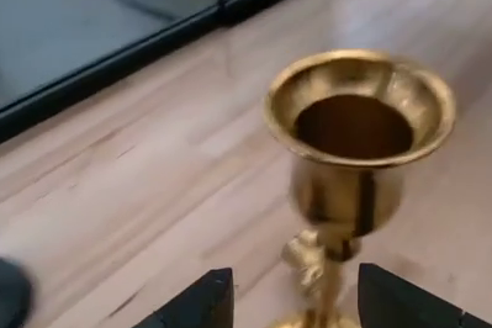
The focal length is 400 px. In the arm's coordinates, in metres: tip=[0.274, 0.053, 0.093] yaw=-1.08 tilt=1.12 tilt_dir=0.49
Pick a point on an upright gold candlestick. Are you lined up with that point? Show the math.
Upright gold candlestick: at (354, 125)
Going straight down, the gripper lands at: (299, 284)
Error right in the picture ≈ 0.009 m
Error up in the picture ≈ 0.006 m
Picture right, in the arm's axes = (cos(yaw), sin(yaw)) = (cos(-1.08), sin(-1.08)) = (0.471, -0.882)
Picture up, in the arm's axes = (-sin(yaw), cos(yaw)) = (0.882, 0.471)
Move = error right · picture right + error up · picture up = 0.009 · (0.471, -0.882) + 0.006 · (0.882, 0.471) = (0.010, -0.005) m
Target = tip + move = (0.274, 0.053) + (0.010, -0.005) = (0.284, 0.048) m
Length of the move = √(0.010² + (-0.005)²) = 0.011 m
Lined up (within 0.02 m)? 0.011 < 0.02, so yes
